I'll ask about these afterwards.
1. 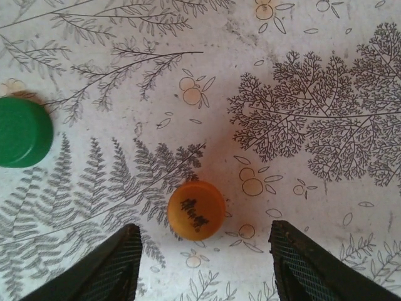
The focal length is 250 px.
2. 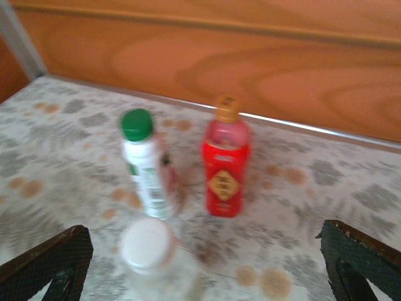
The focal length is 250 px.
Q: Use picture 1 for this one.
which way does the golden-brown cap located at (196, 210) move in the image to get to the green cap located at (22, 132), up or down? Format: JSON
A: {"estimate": "up"}
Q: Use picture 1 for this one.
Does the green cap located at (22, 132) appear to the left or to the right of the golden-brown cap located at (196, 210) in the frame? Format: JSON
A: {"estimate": "left"}
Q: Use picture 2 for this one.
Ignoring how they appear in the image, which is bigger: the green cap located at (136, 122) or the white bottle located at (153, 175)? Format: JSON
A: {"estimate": "white bottle"}
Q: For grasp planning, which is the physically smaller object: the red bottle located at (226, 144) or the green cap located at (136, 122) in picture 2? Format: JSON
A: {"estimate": "green cap"}
